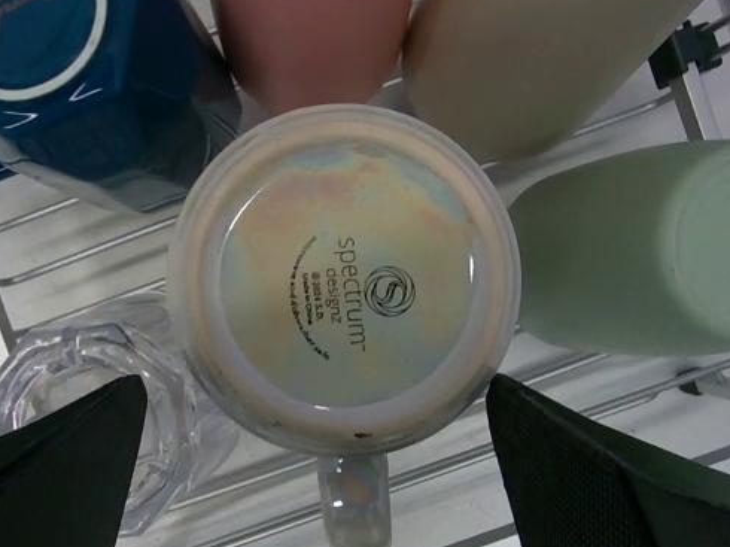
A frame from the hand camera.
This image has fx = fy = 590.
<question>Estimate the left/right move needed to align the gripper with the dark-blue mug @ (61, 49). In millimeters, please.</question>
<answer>Roughly 61 millimeters to the left.</answer>
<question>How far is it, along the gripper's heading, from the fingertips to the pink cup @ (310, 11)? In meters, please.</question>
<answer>The pink cup @ (310, 11): 0.086 meters.</answer>
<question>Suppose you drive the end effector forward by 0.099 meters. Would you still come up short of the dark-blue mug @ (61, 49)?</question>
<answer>No</answer>
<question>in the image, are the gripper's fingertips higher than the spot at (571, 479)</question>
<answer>Yes.</answer>
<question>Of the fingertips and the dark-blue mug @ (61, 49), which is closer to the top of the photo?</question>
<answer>The dark-blue mug @ (61, 49) is nearer the top of the photo than the fingertips.</answer>
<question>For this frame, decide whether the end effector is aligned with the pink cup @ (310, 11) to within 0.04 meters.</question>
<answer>No</answer>
